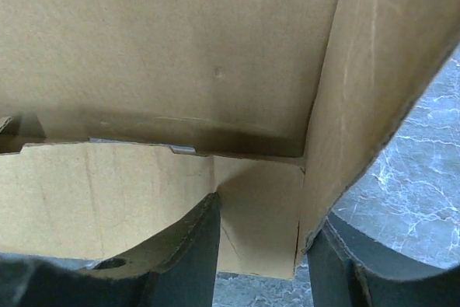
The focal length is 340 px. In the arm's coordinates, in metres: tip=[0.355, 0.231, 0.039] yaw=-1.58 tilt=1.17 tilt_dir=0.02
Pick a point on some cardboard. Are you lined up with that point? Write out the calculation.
Cardboard: pixel (266, 69)
Going straight down, the gripper lands at: (263, 202)
Error right in the picture ~ 0.003 m
Error up in the picture ~ 0.052 m
Picture right, in the arm's axes = (cos(yaw), sin(yaw)) = (cos(-1.58), sin(-1.58)) = (-0.009, -1.000)
Picture up, in the arm's axes = (-sin(yaw), cos(yaw)) = (1.000, -0.009)
Move = error right * picture right + error up * picture up = 0.003 * (-0.009, -1.000) + 0.052 * (1.000, -0.009) = (0.052, -0.003) m
New position = tip + move = (0.355, 0.231) + (0.052, -0.003) = (0.407, 0.228) m
Length of the move = sqrt(0.052**2 + (-0.003)**2) = 0.052 m
Lined up (within 0.02 m)? 0.052 >= 0.02, so no
